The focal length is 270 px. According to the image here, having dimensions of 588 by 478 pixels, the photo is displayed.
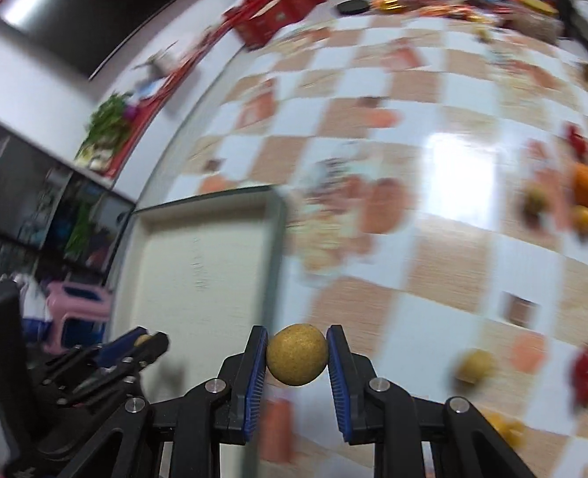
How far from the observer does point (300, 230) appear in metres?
0.236

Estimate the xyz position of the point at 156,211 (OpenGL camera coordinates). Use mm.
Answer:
(-169, 37, -303)

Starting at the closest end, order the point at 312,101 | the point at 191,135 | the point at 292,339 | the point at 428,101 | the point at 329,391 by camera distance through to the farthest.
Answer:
the point at 292,339, the point at 329,391, the point at 428,101, the point at 312,101, the point at 191,135

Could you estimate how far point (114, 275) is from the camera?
4.234 feet

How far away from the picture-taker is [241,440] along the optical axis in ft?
0.186

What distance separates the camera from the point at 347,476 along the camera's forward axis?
138 millimetres

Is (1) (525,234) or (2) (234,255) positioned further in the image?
(2) (234,255)

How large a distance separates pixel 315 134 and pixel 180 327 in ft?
0.799

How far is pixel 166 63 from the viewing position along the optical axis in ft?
4.381

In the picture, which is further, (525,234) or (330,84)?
(330,84)

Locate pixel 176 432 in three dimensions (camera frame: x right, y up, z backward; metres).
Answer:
(-0.029, -0.047, -0.049)

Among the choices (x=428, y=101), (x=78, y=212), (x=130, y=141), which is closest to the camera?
(x=428, y=101)

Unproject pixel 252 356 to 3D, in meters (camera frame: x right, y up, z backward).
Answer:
(-0.015, -0.041, -0.088)

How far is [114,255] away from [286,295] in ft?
4.941

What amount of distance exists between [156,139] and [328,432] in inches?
64.12

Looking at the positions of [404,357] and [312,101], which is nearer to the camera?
[404,357]

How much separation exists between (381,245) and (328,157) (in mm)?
106

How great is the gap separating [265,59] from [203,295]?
39.1 centimetres

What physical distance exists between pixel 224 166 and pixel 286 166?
88 millimetres

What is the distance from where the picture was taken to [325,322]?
196 millimetres

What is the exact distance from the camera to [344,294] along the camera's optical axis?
0.650 feet

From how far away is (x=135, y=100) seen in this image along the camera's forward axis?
54.49 inches

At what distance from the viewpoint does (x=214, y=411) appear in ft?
0.206
